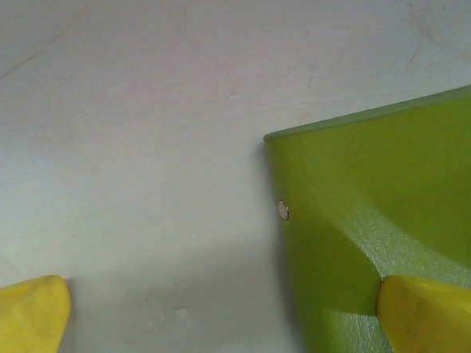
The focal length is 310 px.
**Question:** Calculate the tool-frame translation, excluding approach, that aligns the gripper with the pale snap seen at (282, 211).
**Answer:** Right: 1.7 centimetres / up: 2.4 centimetres.

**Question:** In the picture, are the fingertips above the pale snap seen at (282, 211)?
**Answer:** No.

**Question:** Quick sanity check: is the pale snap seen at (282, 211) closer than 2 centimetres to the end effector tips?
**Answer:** No.

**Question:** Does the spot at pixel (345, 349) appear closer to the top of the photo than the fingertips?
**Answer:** No.

